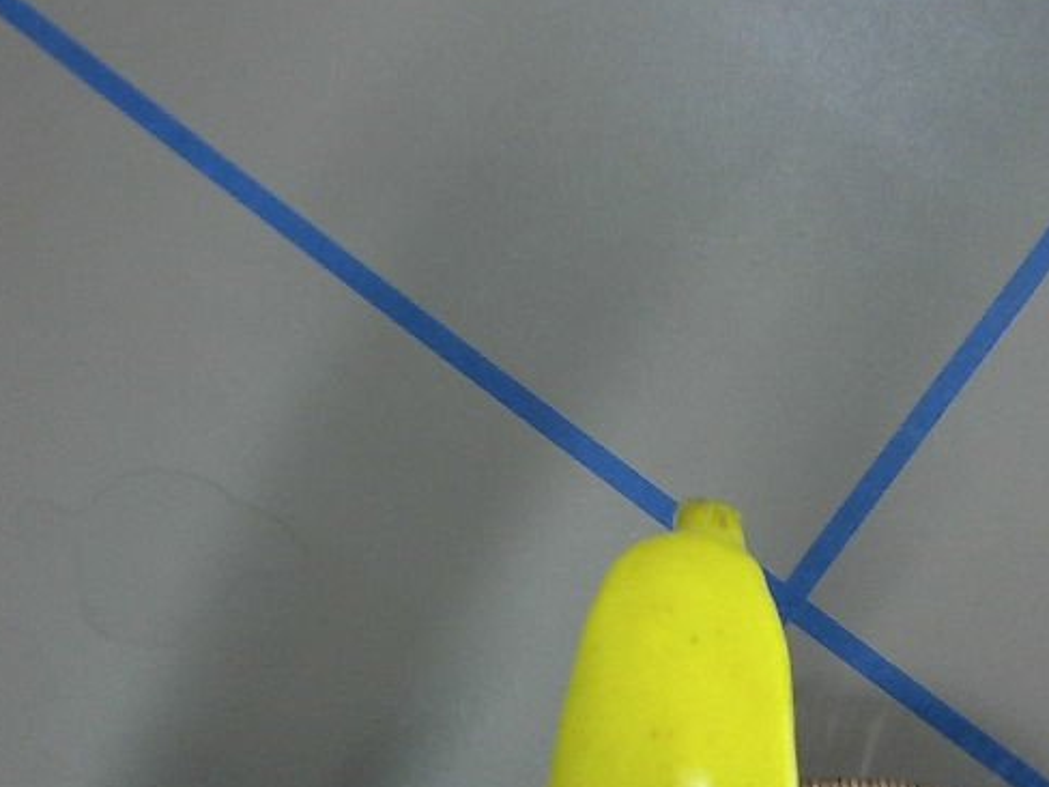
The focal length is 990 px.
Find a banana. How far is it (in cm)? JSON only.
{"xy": [678, 757], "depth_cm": 12.7}
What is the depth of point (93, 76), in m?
0.374
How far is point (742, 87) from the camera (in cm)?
37.5
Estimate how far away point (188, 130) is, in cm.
37.4
